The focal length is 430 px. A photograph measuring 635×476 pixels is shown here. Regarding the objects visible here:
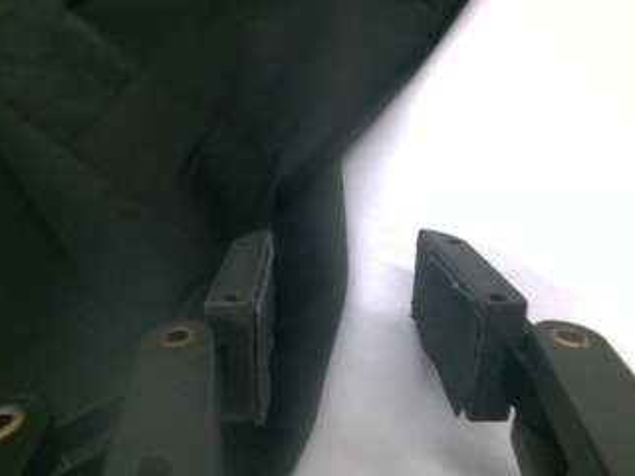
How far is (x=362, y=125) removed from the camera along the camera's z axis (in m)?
0.127

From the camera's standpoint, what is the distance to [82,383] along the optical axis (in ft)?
0.360

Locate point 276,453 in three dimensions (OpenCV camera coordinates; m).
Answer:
(-0.009, 0.049, 0.098)

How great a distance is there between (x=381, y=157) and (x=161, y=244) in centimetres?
6.9

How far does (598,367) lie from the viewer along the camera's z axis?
0.198 feet

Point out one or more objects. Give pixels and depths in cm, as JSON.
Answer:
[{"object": "hem", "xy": [88, 149], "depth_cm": 12.9}]

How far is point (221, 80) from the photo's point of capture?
135 mm

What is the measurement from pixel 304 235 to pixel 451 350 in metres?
0.050

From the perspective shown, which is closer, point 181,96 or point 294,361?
point 294,361

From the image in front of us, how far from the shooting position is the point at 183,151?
129mm

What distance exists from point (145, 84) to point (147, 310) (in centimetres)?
7.4

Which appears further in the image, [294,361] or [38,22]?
[38,22]

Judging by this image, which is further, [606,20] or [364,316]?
[606,20]

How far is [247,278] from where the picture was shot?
3.01 inches

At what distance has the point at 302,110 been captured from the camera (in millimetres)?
126

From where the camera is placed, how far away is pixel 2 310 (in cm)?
11.7

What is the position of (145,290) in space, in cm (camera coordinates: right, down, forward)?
(-4.6, 1.4, 11.4)
